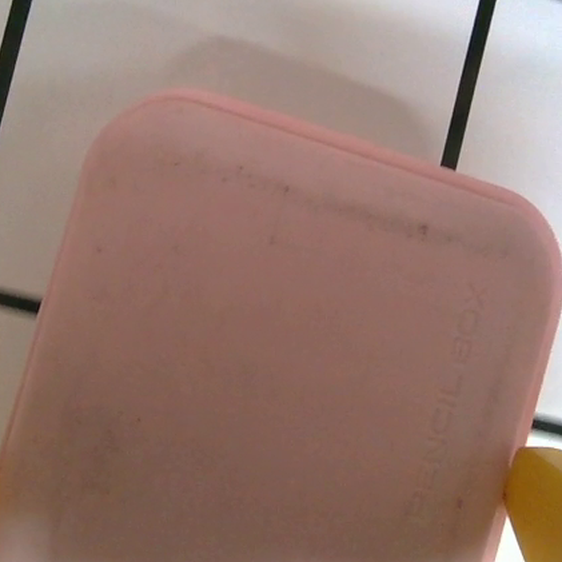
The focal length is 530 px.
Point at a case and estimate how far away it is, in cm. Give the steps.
Position in the image: (279, 358)
Edge pixels: (36, 330), (511, 462)
Span in the image = sqrt((511 - 36)^2 + (462 - 330)^2) = 493 px
Real span: about 8.7 cm
Distance from the camera = focal length * real span / span in the image = 530 * 8.7 / 493 = 9.4 cm
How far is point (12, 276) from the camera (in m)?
0.112
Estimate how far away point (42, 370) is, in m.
0.087
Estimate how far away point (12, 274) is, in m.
0.112
